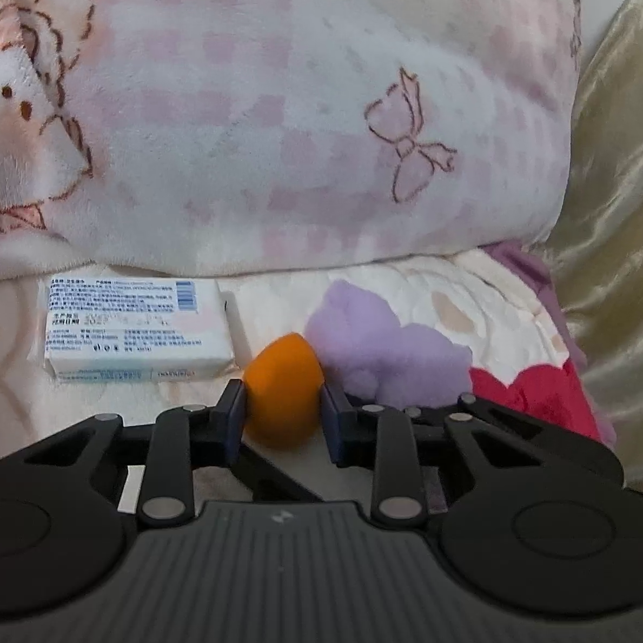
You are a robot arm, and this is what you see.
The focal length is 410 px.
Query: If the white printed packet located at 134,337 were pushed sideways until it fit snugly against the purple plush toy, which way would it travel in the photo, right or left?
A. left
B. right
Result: B.
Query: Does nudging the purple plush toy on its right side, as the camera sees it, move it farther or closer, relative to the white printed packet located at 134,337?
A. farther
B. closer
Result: B.
